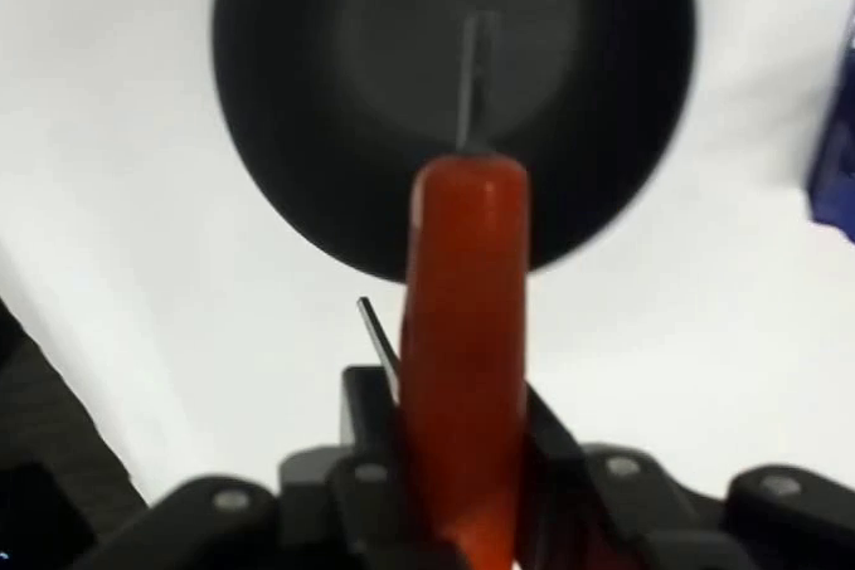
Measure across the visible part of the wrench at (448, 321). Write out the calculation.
Actual size ~ 1.9 cm
Endpoints: (403, 320), (524, 323)
Apparent size = sqrt((524 - 403)**2 + (323 - 320)**2) = 121 px
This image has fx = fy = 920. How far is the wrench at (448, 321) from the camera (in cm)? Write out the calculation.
Distance from the camera = focal length * actual size / apparent size = 920 * 1.9 / 121 = 14.4 cm
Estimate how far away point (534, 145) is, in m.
0.404
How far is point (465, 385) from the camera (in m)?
0.143
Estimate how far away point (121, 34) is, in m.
0.464
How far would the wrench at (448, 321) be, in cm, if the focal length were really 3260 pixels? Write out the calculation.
Distance from the camera = focal length * actual size / apparent size = 3260 * 1.9 / 121 = 51.2 cm
